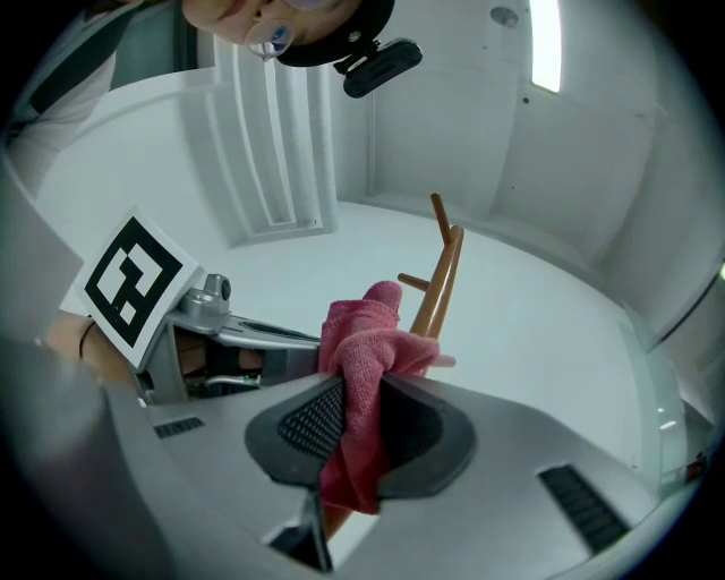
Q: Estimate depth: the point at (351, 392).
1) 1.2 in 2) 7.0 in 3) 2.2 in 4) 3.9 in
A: 4
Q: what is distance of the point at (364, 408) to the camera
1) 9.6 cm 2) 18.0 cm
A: 1
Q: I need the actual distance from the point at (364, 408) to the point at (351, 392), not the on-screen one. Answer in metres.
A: 0.014 m
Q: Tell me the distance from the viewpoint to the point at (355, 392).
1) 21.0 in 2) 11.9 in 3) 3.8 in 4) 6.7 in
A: 3
